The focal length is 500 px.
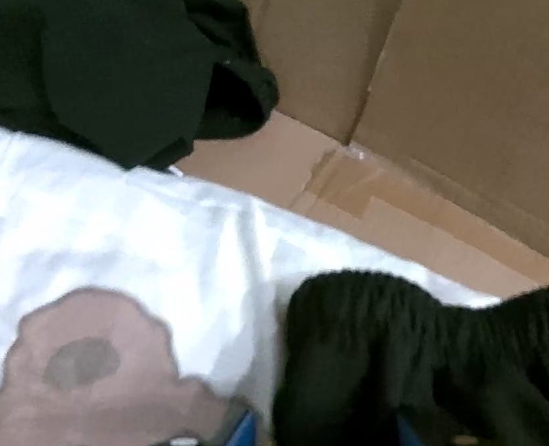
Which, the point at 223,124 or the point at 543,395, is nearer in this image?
the point at 543,395

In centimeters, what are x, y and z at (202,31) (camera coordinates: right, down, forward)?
(-5.1, -13.3, 31.9)

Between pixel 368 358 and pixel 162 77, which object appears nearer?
pixel 368 358

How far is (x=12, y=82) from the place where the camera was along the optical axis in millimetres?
259

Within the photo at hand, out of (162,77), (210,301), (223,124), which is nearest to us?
(210,301)

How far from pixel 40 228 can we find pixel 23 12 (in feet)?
0.441

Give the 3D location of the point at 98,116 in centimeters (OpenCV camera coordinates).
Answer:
(-10.1, -6.3, 26.5)

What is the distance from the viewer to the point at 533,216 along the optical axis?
31.0 cm

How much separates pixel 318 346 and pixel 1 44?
0.252 m

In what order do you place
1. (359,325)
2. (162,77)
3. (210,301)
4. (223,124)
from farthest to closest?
(223,124) > (162,77) > (210,301) > (359,325)

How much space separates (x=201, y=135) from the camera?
1.058 feet

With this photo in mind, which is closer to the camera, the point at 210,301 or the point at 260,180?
the point at 210,301

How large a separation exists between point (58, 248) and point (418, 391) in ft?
0.574

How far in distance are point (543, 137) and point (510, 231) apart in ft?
0.265

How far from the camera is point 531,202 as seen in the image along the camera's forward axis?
305 mm

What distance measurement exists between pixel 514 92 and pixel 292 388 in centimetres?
22.3

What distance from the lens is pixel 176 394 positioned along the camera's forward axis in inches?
7.39

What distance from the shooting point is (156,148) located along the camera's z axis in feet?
0.909

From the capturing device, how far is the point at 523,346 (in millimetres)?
181

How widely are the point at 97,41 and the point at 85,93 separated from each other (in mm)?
32

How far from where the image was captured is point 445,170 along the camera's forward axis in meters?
0.326

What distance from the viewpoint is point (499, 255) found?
0.312 m

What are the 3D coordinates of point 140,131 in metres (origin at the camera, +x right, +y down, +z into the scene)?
(-0.077, -0.054, 0.274)
